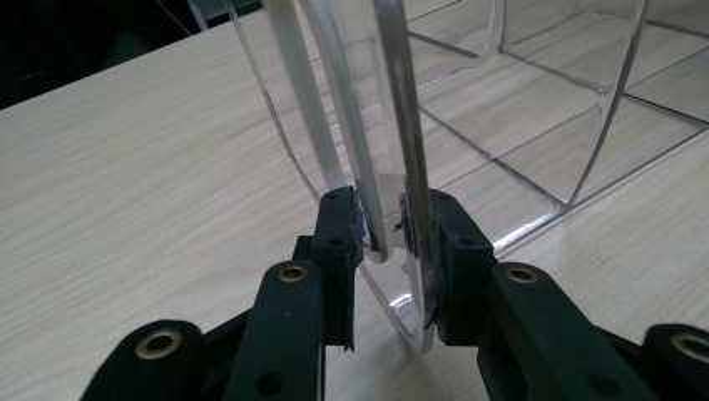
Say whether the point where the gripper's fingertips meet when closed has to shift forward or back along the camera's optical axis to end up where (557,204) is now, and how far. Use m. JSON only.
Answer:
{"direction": "forward", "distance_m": 0.035}

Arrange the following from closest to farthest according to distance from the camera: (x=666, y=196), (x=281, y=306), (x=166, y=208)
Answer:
1. (x=281, y=306)
2. (x=666, y=196)
3. (x=166, y=208)

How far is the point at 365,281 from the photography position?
131 millimetres

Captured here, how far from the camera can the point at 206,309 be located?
0.480ft

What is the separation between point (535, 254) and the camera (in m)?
0.14

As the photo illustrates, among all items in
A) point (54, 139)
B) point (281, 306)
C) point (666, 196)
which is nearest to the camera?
point (281, 306)

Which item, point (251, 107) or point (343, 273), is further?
point (251, 107)

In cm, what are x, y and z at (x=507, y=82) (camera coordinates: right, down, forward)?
(9.1, -7.0, 21.4)

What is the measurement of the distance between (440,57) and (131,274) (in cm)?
22.8

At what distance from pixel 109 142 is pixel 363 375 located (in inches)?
9.89

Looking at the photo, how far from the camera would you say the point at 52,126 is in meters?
0.30

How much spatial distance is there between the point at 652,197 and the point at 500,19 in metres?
0.19

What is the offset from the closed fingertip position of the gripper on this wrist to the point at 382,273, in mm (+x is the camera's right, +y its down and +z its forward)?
(1, 19, 19)

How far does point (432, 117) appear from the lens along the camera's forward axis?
20.5 cm

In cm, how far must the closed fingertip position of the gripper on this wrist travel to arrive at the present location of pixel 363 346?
4.4

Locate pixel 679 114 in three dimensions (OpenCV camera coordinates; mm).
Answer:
(152, -41, 169)

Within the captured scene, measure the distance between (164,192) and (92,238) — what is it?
42 mm

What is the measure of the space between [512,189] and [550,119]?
55mm

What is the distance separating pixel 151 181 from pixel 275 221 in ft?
0.32

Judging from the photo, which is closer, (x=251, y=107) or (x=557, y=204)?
(x=557, y=204)

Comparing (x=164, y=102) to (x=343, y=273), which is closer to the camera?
(x=343, y=273)

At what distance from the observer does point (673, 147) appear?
6.15 inches

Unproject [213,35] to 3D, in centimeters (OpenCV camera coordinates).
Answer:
(-14.9, -17.4, 38.0)

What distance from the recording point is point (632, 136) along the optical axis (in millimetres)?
165

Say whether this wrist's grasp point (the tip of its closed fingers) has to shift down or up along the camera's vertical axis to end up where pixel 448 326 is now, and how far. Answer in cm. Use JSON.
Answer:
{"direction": "down", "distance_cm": 2.0}

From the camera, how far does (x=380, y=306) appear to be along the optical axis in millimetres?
131

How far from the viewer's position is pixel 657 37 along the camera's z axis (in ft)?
0.70
